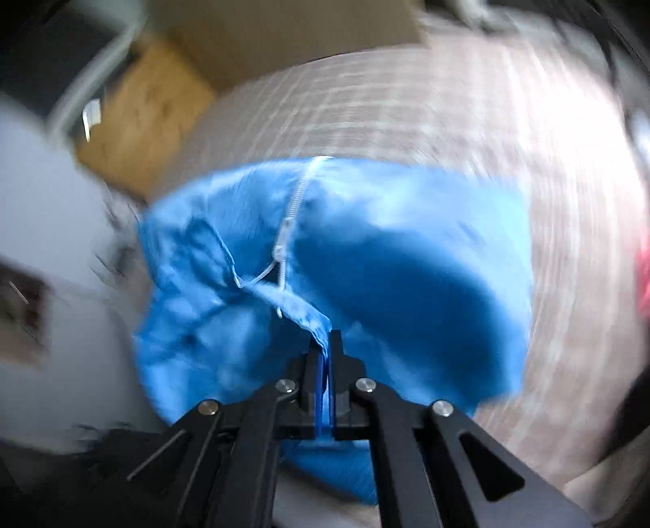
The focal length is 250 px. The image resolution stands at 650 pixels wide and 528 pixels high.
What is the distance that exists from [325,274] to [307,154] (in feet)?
0.653

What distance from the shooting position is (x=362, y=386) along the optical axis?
7.9cm

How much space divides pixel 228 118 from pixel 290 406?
0.559 meters

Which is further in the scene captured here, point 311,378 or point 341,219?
point 341,219

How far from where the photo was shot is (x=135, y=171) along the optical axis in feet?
1.589

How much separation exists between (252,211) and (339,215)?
0.057 m

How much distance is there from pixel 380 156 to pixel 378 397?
0.220 metres

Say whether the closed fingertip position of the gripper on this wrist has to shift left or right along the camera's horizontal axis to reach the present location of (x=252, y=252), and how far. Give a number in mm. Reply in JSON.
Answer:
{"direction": "left", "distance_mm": 46}

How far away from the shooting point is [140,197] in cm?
53.2

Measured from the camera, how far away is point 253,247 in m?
0.148

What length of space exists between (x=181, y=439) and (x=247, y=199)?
13.7 centimetres

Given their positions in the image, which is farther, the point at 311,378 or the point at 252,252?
the point at 252,252

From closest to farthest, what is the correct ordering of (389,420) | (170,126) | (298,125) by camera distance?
(389,420) → (298,125) → (170,126)

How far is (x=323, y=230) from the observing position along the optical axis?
13.5 centimetres

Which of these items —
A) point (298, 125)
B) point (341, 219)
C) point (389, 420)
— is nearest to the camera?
point (389, 420)

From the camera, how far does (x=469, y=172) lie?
178mm

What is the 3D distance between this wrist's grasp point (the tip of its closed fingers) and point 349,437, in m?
0.064

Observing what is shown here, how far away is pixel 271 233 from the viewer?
0.145 metres

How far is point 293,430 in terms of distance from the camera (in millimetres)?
68

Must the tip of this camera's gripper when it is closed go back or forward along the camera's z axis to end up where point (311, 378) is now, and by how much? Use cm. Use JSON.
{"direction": "back", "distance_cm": 4.3}

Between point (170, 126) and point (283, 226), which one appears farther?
point (170, 126)

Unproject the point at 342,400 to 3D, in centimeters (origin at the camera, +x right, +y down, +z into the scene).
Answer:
(0.6, 4.4, 7.7)

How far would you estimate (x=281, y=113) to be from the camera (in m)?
0.339

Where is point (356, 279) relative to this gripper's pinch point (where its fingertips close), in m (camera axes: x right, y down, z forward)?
(0.015, -0.032, 0.003)

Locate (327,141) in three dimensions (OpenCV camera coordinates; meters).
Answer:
(0.001, -0.153, 0.267)

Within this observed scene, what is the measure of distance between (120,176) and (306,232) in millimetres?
660

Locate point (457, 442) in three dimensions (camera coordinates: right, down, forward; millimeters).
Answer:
(37, 48, 51)
